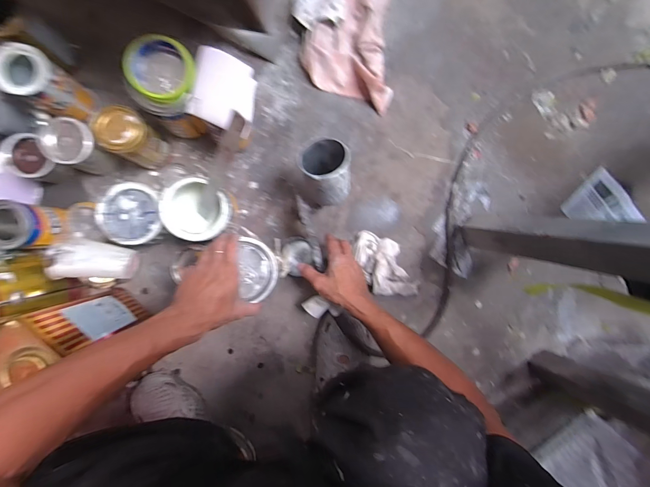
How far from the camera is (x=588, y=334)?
733mm

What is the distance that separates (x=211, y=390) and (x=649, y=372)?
861 millimetres

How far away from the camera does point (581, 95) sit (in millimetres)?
749

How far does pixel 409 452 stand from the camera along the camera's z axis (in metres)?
0.24

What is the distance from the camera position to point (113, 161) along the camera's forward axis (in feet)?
1.97

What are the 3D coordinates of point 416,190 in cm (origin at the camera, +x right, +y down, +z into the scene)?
(20.3, -11.9, 69.4)

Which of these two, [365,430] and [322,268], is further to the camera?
[322,268]

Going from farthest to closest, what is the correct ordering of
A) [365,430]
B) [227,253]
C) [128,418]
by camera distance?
[128,418]
[227,253]
[365,430]

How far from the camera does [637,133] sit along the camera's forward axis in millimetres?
783

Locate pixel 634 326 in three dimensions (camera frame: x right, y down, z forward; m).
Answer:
(0.691, 0.185, 0.698)

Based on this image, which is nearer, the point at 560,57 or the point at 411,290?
the point at 411,290

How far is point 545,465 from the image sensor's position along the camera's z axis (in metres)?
0.55

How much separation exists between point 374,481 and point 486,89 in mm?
778

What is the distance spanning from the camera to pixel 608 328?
0.77m

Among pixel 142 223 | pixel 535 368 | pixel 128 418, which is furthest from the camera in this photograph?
pixel 535 368

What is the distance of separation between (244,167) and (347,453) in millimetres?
534

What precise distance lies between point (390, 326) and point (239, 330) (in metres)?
0.33

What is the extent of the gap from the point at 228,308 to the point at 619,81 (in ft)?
3.80

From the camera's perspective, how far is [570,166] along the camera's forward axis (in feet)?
2.44

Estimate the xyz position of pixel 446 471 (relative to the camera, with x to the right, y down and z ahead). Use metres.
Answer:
(0.094, 0.176, 0.241)

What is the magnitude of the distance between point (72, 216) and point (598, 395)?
971 mm

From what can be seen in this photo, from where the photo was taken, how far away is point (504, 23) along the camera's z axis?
733 mm

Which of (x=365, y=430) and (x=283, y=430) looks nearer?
(x=365, y=430)
